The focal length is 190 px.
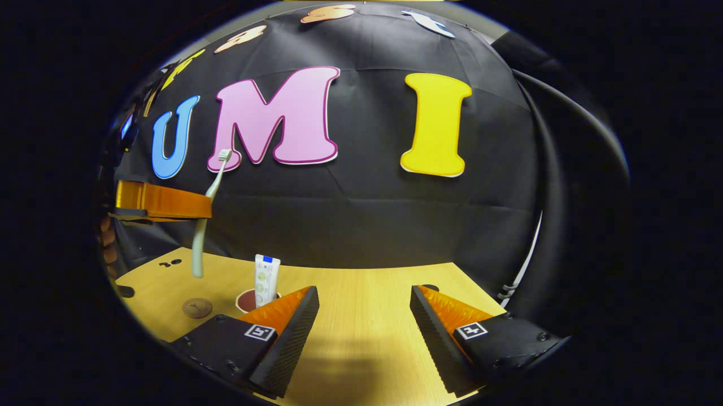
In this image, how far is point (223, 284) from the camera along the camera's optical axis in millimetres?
346

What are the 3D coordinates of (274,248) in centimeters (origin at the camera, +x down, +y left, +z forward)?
(13.8, 26.2, 48.5)

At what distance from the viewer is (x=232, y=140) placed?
347 mm

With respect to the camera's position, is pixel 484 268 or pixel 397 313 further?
pixel 484 268

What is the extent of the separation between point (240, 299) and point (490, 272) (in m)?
0.74

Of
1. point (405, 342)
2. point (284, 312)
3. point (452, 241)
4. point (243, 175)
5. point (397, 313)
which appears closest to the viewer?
point (284, 312)

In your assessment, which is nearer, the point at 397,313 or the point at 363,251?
the point at 397,313

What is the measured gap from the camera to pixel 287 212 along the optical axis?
0.44m

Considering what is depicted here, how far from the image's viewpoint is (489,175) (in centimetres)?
41.3

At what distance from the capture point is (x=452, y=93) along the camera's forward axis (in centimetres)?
33.4

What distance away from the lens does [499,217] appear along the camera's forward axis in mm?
449

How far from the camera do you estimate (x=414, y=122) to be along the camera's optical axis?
379 millimetres

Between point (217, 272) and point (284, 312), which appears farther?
point (217, 272)

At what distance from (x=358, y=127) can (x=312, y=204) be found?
0.789ft

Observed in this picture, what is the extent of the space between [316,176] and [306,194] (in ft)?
0.18

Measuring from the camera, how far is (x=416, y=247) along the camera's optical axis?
0.50m

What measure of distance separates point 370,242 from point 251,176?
0.38 m

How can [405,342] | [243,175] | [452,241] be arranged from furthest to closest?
[452,241]
[243,175]
[405,342]

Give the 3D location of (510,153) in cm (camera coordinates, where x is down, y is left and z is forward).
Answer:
(-18.8, -44.8, 38.7)

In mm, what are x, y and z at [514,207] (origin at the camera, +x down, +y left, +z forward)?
(-2, -494, 435)

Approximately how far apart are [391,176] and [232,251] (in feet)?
1.93

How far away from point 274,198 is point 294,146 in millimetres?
158

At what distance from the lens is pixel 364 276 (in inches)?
18.68
